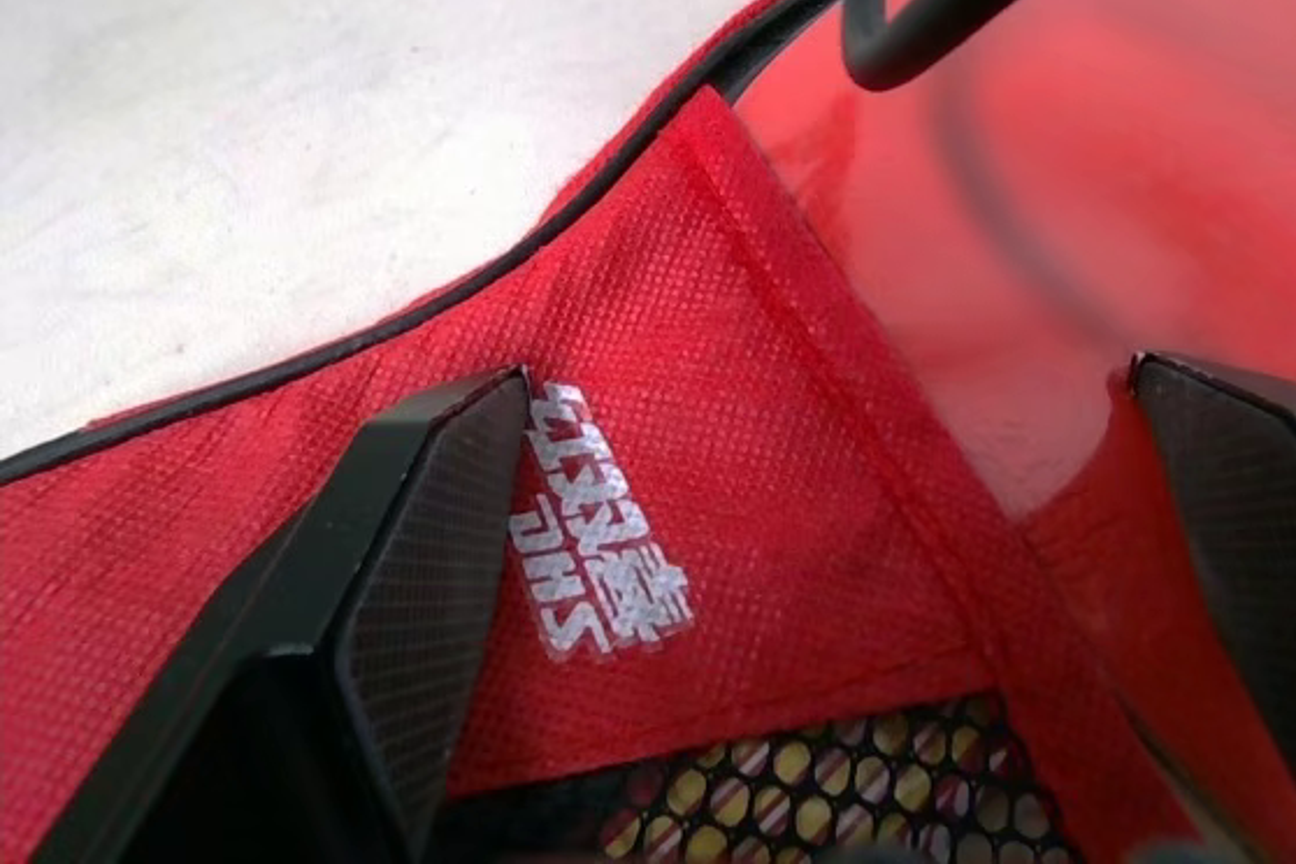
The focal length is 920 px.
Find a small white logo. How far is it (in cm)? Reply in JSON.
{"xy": [628, 602], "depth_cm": 9.0}
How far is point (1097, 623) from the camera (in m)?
0.091
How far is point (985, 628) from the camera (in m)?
0.087
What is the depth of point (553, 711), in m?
0.086
